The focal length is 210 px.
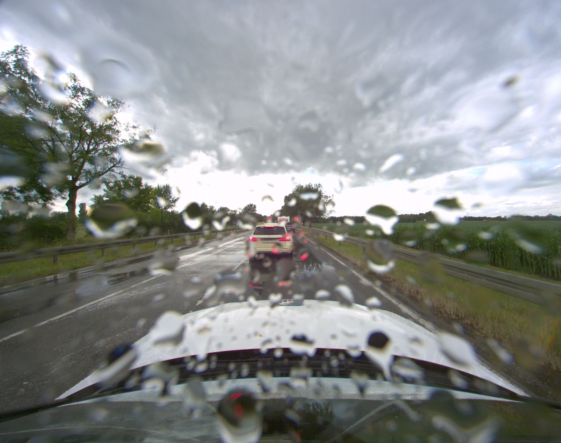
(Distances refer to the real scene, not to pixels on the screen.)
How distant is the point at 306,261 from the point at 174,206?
51397 millimetres

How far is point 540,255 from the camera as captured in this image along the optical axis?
29.1 feet

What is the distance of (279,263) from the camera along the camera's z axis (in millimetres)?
7710

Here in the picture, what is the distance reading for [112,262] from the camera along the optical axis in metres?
8.82

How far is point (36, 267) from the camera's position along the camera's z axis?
7.66 metres

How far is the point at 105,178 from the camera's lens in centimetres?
1507

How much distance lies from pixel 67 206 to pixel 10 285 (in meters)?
10.5

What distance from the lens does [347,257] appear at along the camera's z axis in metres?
8.32

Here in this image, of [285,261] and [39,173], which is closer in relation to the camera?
[285,261]

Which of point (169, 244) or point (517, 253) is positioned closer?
point (517, 253)

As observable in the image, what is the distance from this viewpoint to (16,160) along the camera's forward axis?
16302mm

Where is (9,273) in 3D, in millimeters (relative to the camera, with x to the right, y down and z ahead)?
(-8953, 1723, 6831)

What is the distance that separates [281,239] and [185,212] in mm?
44344

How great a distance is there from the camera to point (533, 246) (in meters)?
9.07

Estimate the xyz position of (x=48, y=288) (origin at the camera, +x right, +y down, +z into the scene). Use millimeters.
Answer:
(-8227, 2334, 7324)

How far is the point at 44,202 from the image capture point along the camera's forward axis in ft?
64.7

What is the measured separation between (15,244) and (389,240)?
35.8 metres

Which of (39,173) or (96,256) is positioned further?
(39,173)

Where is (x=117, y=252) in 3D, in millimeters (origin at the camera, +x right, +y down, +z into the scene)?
(-9226, 1751, 11580)

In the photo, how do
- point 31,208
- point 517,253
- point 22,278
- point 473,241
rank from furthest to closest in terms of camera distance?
point 31,208
point 473,241
point 517,253
point 22,278

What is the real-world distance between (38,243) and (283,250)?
26.9 metres

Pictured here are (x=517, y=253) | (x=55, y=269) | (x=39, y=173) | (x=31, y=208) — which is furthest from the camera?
(x=31, y=208)

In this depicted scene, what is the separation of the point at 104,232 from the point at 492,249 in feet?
152
